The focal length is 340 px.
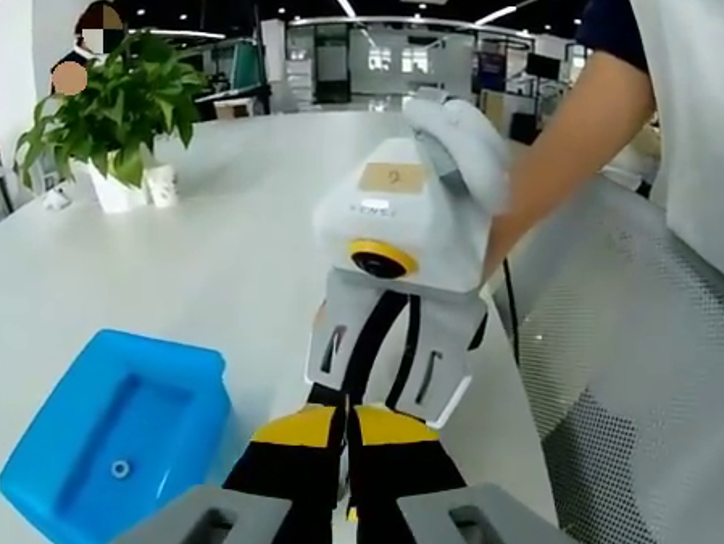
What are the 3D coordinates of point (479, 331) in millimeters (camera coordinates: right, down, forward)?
(59, 30, 162)

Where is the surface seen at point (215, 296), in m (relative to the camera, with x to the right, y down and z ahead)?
(-0.157, 0.027, 0.343)

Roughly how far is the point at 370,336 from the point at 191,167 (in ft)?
2.728

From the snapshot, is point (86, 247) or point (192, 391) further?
point (86, 247)

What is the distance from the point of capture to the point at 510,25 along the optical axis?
14.357ft

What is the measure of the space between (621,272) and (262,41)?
6.356ft

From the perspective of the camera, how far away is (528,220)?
0.636 feet

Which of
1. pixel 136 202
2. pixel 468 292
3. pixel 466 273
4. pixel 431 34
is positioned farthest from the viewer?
pixel 431 34

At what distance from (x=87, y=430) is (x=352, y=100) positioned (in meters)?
5.815

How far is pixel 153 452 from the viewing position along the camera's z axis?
0.603 feet

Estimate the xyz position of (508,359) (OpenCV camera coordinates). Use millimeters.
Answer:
(130, 77, 275)

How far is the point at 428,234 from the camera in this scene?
117 millimetres

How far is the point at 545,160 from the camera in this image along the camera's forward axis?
0.185 m

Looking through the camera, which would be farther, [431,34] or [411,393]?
[431,34]

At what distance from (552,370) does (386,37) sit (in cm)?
595.8

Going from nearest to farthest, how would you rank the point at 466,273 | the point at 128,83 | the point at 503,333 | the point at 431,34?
the point at 466,273
the point at 503,333
the point at 128,83
the point at 431,34

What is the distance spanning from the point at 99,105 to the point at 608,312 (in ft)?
2.278

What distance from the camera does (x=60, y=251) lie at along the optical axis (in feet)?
1.372

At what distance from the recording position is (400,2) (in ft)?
14.248

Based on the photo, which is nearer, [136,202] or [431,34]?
[136,202]

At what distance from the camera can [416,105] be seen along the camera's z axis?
132 millimetres

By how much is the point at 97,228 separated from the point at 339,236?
0.604 meters

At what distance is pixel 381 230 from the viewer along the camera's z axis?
120 mm
